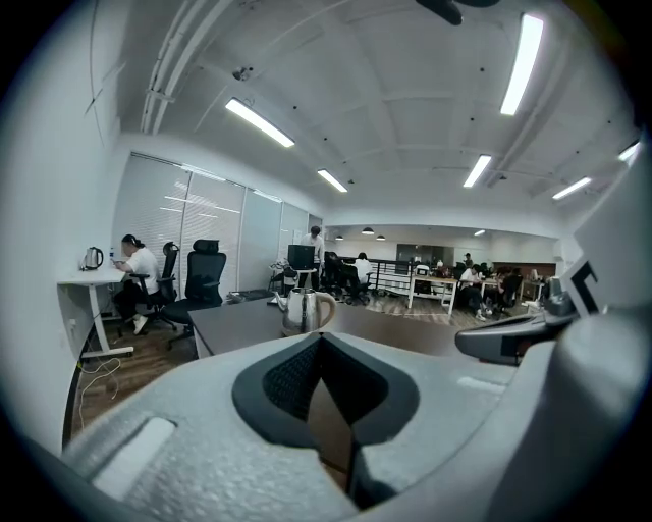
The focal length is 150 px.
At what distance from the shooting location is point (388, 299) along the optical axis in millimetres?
3806

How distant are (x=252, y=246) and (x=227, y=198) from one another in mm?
1099

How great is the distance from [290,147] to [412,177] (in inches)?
139.53

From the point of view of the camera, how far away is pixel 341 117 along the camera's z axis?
7.909 feet

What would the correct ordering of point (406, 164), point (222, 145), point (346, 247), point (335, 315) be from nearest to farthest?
point (335, 315) < point (222, 145) < point (406, 164) < point (346, 247)

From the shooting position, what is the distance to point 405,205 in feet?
13.757

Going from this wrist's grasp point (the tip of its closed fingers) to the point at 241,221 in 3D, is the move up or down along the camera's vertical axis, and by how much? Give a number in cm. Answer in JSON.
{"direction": "up", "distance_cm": 78.8}

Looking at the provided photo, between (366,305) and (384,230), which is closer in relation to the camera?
(366,305)

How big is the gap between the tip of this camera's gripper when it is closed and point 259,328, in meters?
0.581

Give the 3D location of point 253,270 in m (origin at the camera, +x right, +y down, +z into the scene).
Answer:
(-1.516, 0.283, 3.213)

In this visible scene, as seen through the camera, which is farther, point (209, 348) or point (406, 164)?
point (406, 164)

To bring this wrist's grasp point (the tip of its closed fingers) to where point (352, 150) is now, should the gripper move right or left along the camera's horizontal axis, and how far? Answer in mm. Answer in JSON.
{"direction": "right", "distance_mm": 771}

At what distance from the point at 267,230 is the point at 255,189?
3.209 ft

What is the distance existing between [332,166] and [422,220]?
300.9 centimetres

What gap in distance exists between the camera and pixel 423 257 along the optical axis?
16.645 ft

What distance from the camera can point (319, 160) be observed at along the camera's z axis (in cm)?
367.0

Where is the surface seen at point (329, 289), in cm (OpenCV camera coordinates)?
(21.2, 90.5, 439.7)

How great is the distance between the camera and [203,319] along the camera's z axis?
0.549 m

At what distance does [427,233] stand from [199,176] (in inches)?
263.95

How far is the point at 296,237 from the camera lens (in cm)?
432.2

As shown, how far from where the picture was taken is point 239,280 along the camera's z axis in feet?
9.689

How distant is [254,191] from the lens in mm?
3028

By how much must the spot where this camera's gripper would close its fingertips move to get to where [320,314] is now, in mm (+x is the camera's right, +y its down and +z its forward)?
(-15, 174, 484)

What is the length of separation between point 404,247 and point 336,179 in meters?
3.741

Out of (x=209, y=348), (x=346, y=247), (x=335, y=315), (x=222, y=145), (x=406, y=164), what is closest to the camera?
(x=209, y=348)

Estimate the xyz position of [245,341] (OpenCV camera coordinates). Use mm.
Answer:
(-268, 290, 466)
